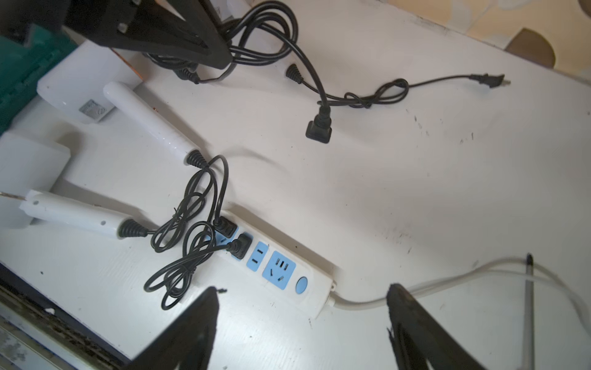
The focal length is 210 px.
Along the tool axis, the black plug at (239, 245) sits beyond the tool tip by 140 millimetres.
Along the camera's viewing axis, the power strip at (280, 270) is 267 millimetres out.
In this image, the black plug at (239, 245) sits on the gripper's left.
